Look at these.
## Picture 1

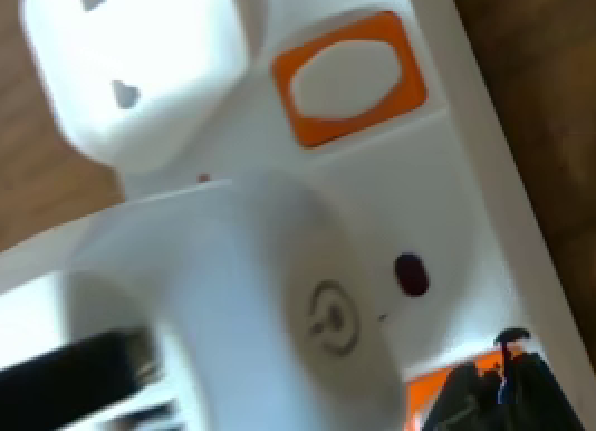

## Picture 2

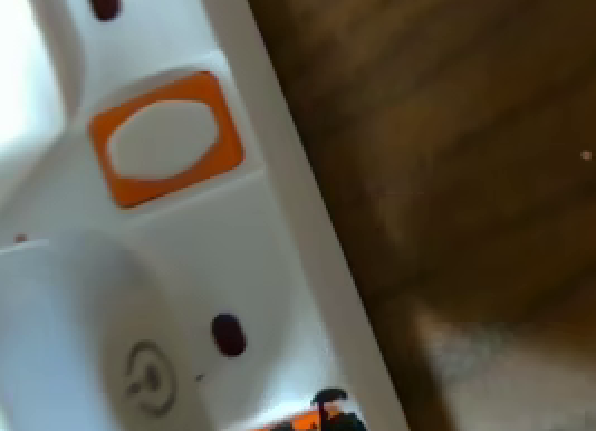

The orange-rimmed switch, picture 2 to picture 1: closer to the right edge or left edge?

Right edge

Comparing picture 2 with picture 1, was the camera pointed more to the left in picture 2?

No

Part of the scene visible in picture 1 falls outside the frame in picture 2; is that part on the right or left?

Left

